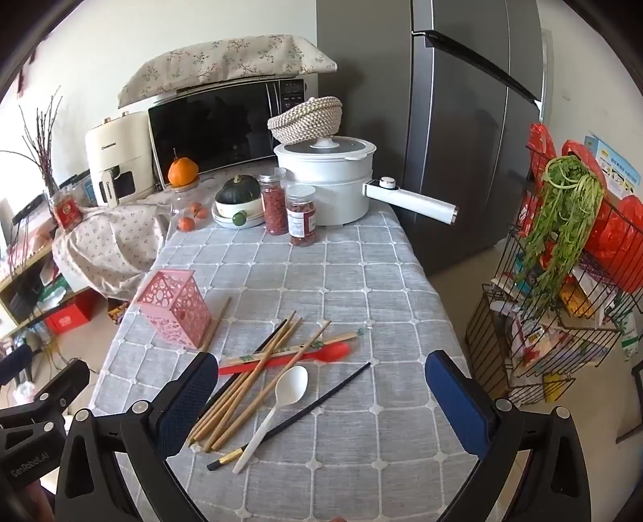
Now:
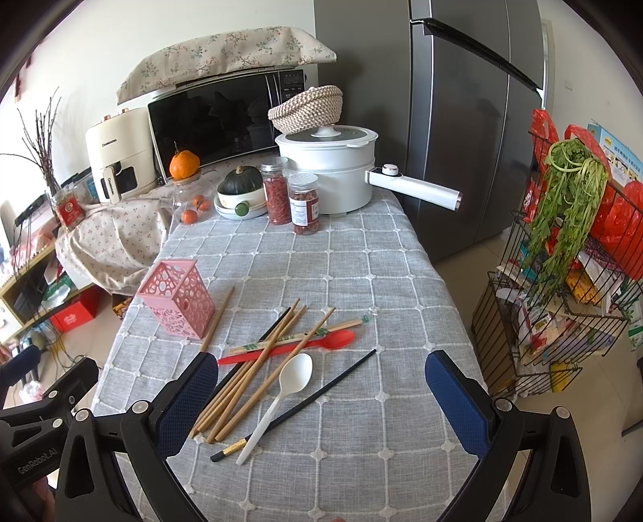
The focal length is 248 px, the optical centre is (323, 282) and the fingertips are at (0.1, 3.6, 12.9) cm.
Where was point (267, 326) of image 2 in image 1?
[263, 337]
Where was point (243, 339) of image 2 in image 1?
[240, 349]
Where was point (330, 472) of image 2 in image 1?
[325, 481]
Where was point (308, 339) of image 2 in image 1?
[304, 351]
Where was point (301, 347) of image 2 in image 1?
[297, 359]
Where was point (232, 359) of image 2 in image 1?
[228, 370]
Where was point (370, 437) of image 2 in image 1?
[364, 447]
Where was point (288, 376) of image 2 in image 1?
[284, 388]
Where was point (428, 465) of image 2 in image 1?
[420, 475]
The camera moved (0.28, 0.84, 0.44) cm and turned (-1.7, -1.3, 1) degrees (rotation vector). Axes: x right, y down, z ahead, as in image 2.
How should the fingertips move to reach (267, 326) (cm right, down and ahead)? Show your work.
In image 1: (263, 337)
Lens distortion: small
Without the rotation = (263, 337) rotated by (1.7, 1.3, -1) degrees = (270, 330)
Disparity in y = 330 - 326 = 4 px, too small to triangulate
Depth: about 35.3 cm
Right of the camera: about -8.2 cm
Down from the camera: about 6.4 cm
Offset = (right, down, depth) - fingertips = (-8.2, 6.4, 35.3) - (0.1, 3.6, 12.9) = (-8.3, 2.8, 22.4) cm
Between the fingers? no
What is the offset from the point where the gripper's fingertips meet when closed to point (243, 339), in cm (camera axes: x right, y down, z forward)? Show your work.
In image 1: (240, 349)
Lens distortion: small
Without the rotation = (240, 349) rotated by (1.7, 1.3, -1) degrees = (248, 342)
Disparity in x = 248 - 243 = 5 px, too small to triangulate
Depth: about 33.8 cm
Right of the camera: about -11.5 cm
Down from the camera: about 8.2 cm
Offset = (right, down, depth) - fingertips = (-11.5, 8.2, 33.8) - (0.1, 3.6, 12.9) = (-11.6, 4.6, 20.9) cm
Between the fingers? no
